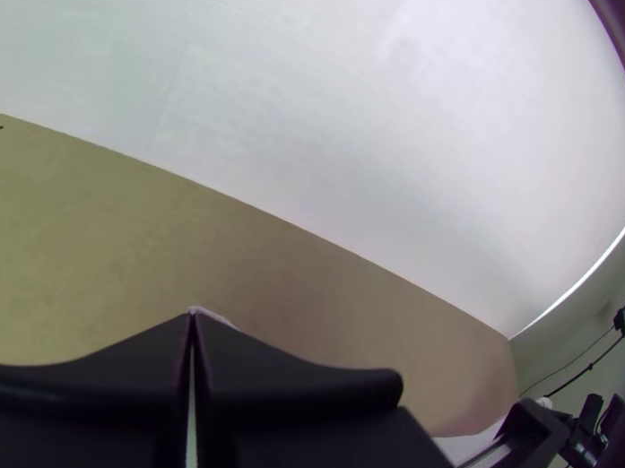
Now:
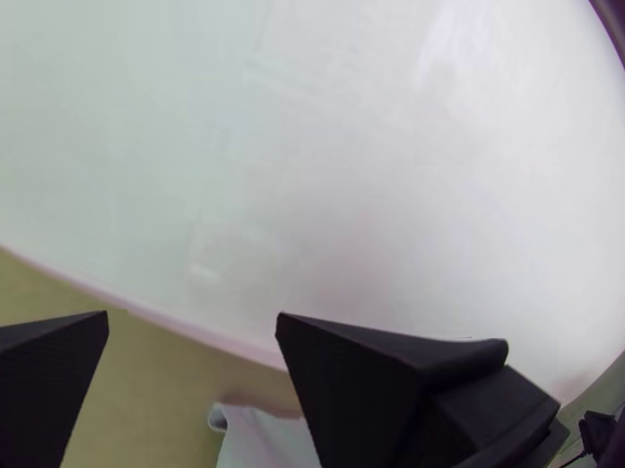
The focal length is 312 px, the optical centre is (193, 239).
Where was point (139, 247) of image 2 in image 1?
[127, 99]
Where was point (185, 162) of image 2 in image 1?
[164, 38]
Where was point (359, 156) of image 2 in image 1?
[265, 34]
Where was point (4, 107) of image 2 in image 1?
[46, 9]
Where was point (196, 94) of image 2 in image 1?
[174, 1]
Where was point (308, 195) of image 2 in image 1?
[236, 57]
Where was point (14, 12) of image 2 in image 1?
out of view
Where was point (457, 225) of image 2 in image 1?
[340, 81]
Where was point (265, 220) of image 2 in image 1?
[211, 73]
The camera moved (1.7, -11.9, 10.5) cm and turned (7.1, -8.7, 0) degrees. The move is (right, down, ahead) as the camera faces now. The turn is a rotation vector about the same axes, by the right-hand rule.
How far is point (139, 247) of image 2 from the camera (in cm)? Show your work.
Match in image 1: (127, 99)
Lens distortion: too large to triangulate
Depth by eye ≈ 22.8 cm
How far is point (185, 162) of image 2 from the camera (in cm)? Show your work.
Match in image 1: (164, 38)
Lens distortion: too large to triangulate
Depth by eye ≈ 17.4 cm
